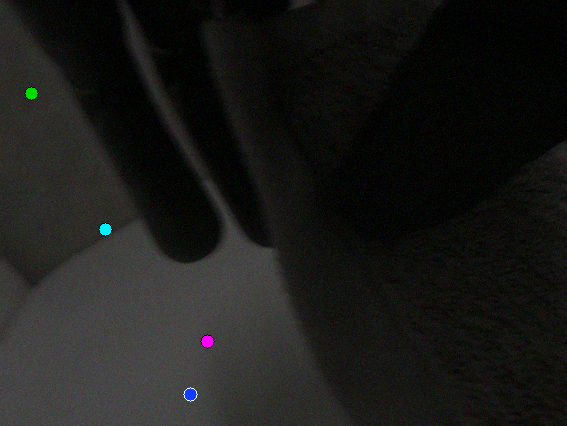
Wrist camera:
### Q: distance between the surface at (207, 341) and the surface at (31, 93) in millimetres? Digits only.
348

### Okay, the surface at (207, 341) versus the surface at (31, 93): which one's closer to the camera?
surface at (207, 341)

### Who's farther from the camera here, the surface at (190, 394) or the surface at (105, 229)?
surface at (105, 229)

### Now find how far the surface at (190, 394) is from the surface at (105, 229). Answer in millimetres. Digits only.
355

